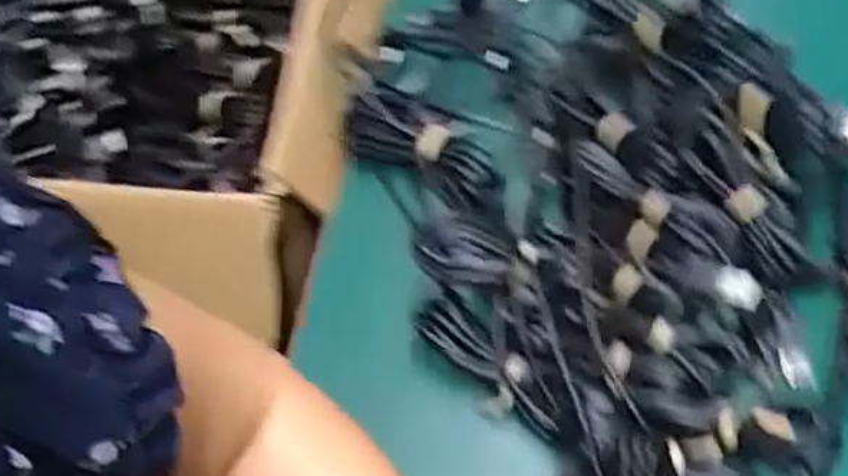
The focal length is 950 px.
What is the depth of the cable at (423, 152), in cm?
46.8
